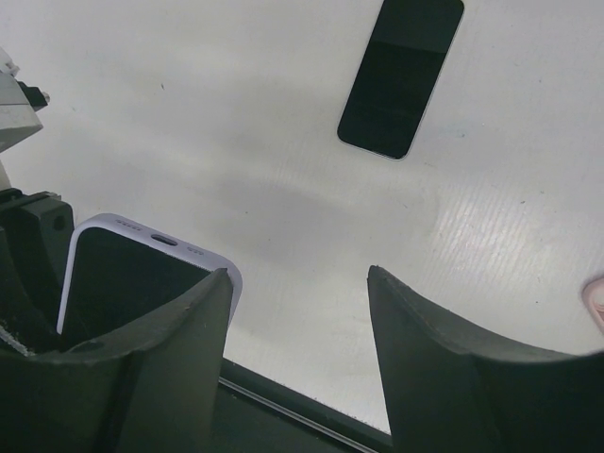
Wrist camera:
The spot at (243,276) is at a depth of 40.1 cm.
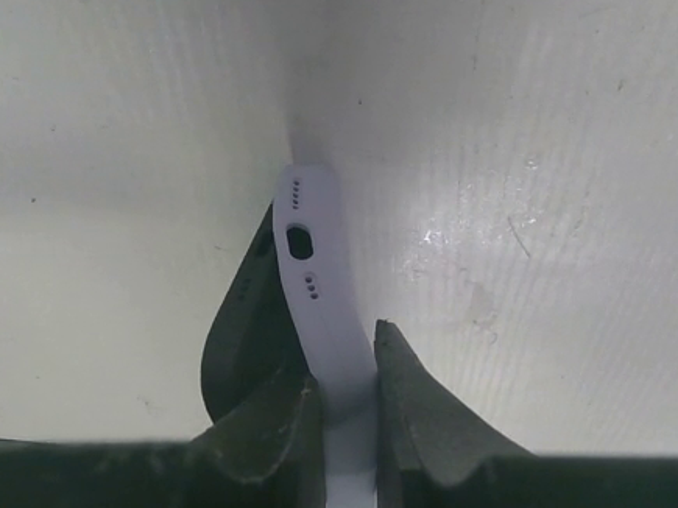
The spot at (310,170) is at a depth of 14.7 cm.
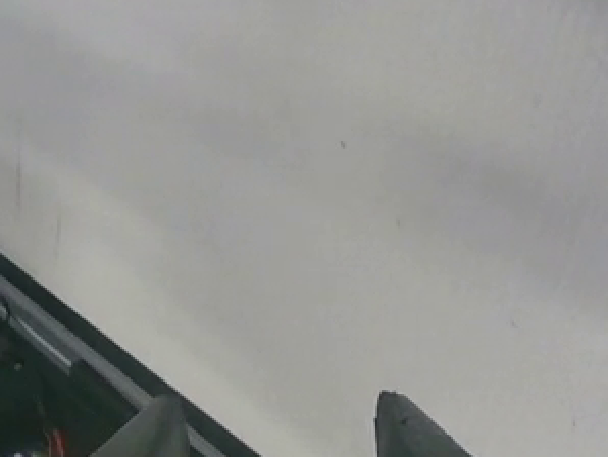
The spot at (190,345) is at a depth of 40.4 cm.
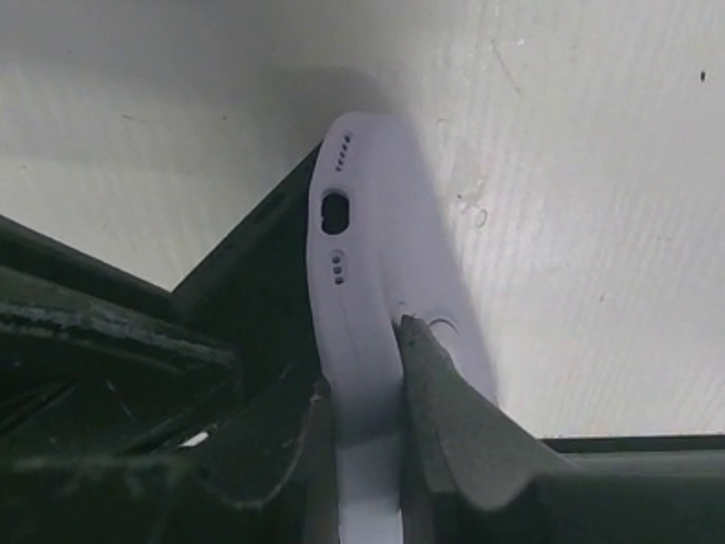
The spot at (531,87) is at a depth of 16.6 cm.
